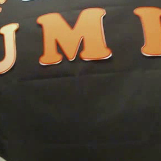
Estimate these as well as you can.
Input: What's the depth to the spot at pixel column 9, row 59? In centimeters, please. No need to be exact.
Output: 108 centimeters
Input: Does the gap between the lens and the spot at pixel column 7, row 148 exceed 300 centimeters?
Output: no
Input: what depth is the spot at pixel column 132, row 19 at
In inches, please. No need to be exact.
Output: 38 inches
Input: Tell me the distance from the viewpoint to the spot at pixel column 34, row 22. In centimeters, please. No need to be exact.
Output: 106 centimeters
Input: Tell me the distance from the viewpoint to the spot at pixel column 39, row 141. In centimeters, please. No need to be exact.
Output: 102 centimeters
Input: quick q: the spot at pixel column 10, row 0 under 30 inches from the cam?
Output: no
